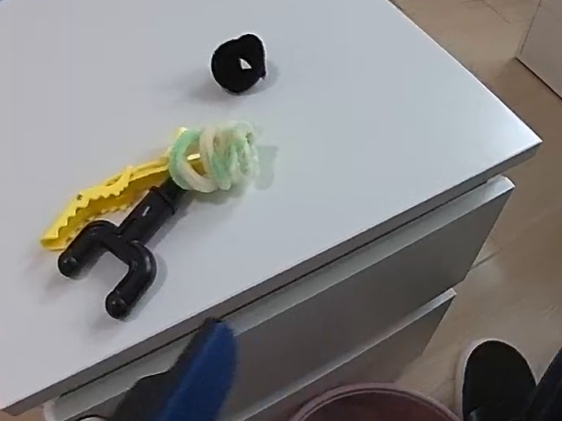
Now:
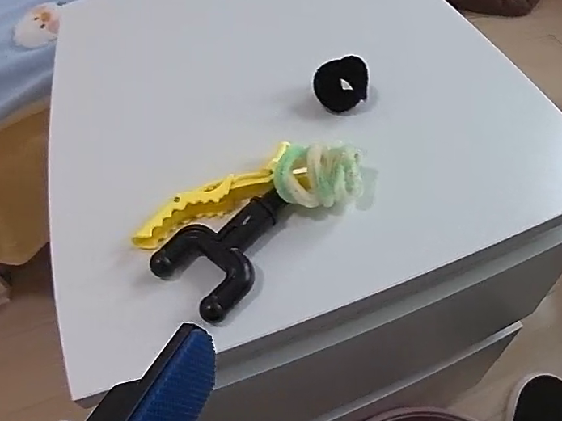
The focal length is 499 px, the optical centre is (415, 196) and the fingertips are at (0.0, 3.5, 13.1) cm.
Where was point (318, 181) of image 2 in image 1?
[212, 164]
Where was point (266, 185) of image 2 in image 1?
[163, 174]
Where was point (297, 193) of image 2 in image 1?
[191, 179]
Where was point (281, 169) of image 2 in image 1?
[175, 155]
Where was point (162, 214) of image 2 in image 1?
[66, 213]
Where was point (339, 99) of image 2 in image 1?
[237, 79]
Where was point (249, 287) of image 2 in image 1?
[151, 278]
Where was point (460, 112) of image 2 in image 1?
[363, 81]
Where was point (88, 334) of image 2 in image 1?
[10, 341]
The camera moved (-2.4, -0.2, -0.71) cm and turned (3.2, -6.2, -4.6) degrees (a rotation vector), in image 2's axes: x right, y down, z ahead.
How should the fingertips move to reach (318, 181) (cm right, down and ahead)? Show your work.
Match in image 1: (212, 164)
Lens distortion: too large to triangulate
Depth ≈ 24.5 cm
Right of the camera = (x - centre x) * depth / focal length = (318 - 415) * 24.5 / 499 = -4.8 cm
Down from the camera = (y - centre y) * depth / focal length = (181 - 196) * 24.5 / 499 = -0.7 cm
From the fingertips = (right, down, depth) - fingertips = (-4.8, -0.7, 24.5) - (0.0, 3.5, 13.1) = (-4.8, -4.2, 11.4) cm
Between the fingers? no
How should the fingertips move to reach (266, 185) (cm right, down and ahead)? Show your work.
Match in image 1: (163, 174)
Lens distortion: too large to triangulate
Depth ≈ 25.8 cm
Right of the camera ≈ -8.0 cm
Down from the camera ≈ -0.6 cm
From the fingertips = (right, down, depth) - fingertips = (-8.0, -0.6, 25.8) - (0.0, 3.5, 13.1) = (-8.0, -4.1, 12.7) cm
Between the fingers? no
